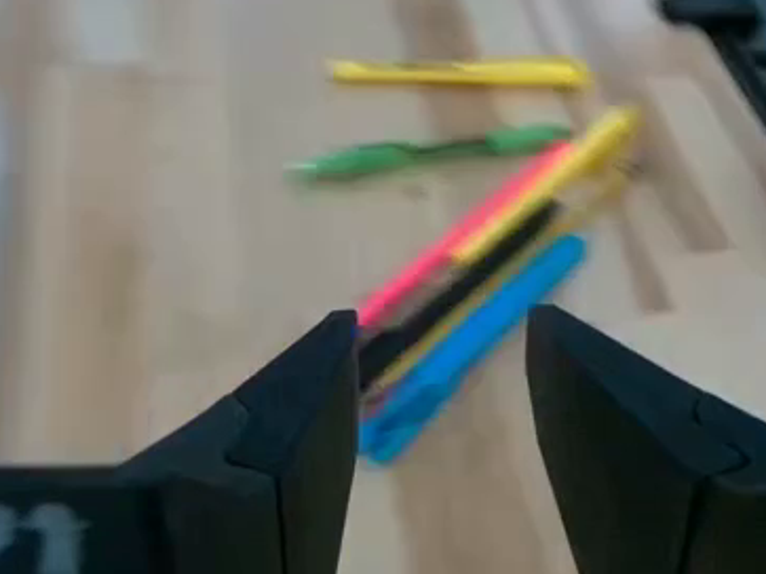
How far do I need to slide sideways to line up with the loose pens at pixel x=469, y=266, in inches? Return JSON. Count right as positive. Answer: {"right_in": 0.9}
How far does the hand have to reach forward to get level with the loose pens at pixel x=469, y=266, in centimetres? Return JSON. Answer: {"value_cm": 17.2}
